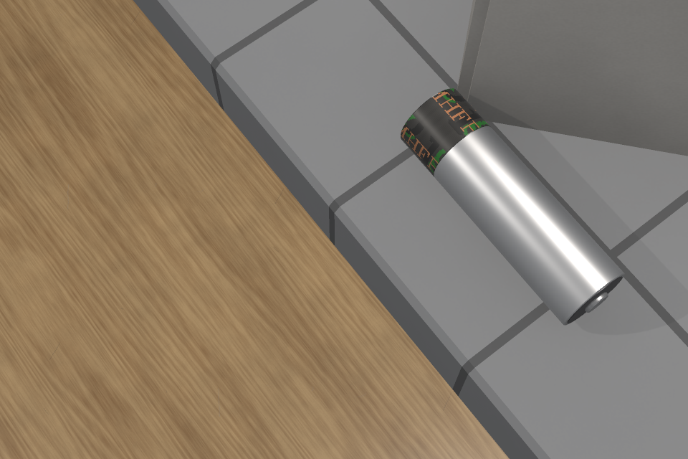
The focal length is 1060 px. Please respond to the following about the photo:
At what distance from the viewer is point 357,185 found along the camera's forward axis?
303mm

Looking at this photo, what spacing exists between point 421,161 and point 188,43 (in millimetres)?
86

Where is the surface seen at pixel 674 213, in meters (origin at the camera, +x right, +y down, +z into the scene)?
(0.094, -0.005, 0.301)

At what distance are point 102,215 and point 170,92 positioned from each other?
0.506 ft

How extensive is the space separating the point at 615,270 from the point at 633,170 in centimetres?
4.4

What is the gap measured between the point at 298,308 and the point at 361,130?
73.5 cm

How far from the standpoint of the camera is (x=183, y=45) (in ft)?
1.11

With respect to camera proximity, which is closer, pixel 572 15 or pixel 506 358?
pixel 572 15

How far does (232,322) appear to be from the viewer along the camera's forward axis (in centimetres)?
103.0

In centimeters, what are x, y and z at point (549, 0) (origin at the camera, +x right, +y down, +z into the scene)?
(4.9, -5.5, 25.2)

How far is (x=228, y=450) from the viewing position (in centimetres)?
98.3

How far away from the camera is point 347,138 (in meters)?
0.31

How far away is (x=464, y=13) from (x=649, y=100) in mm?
69

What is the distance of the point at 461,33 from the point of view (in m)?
0.32

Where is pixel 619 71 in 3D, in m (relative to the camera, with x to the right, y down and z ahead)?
(0.072, -0.041, 0.274)

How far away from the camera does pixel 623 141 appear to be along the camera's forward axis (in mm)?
307

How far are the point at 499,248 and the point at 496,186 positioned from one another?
1.7cm

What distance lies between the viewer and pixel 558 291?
0.898 ft

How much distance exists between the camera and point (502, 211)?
0.918ft

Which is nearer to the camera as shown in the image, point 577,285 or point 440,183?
point 577,285
